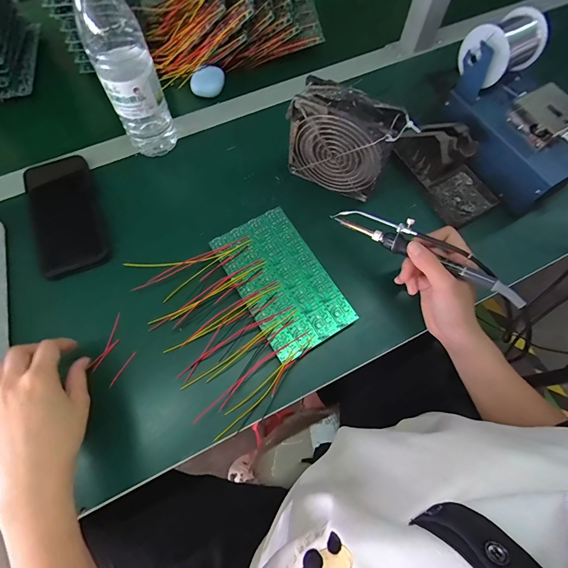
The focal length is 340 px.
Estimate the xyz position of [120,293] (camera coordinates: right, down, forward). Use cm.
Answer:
(-20.0, 1.2, 41.0)

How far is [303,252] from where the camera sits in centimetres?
41.3

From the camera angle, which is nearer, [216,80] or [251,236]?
[251,236]

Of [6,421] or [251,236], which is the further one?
[251,236]

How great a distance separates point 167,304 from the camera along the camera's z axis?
400mm

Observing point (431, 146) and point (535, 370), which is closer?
point (431, 146)

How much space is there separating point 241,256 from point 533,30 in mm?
447

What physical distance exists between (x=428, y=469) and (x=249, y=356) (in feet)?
0.650

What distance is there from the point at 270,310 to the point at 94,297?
21.5 centimetres

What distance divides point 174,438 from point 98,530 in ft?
0.682

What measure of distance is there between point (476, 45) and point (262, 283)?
0.378 metres

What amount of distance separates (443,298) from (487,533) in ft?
0.673

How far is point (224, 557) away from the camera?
1.425 feet

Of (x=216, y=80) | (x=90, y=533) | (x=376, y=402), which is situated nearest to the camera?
(x=90, y=533)

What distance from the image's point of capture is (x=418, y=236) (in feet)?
1.163

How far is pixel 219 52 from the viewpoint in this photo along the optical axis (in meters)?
0.518

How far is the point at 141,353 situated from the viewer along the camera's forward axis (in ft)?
1.243

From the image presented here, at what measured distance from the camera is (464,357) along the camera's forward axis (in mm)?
367

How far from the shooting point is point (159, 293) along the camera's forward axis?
1.336ft

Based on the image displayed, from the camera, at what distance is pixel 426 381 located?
1.784 feet

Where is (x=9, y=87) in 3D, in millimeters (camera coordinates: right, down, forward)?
(-415, -298, 509)

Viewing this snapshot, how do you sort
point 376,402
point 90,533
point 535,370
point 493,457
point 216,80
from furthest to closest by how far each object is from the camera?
point 535,370, point 376,402, point 216,80, point 90,533, point 493,457

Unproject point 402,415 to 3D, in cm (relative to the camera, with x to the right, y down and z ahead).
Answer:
(19.9, 22.2, 56.8)
